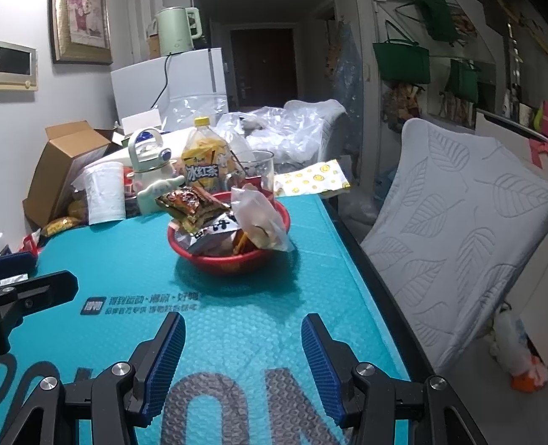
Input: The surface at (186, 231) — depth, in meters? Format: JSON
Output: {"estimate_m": 0.336}
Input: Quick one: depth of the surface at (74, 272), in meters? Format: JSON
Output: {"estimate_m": 0.358}
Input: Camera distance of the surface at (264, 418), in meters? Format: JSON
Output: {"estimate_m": 0.183}
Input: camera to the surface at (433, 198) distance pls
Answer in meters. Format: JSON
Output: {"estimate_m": 0.509}
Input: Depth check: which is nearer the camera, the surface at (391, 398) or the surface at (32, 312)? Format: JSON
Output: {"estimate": "surface at (391, 398)"}
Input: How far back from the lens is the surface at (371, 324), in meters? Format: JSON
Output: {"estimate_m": 0.269}
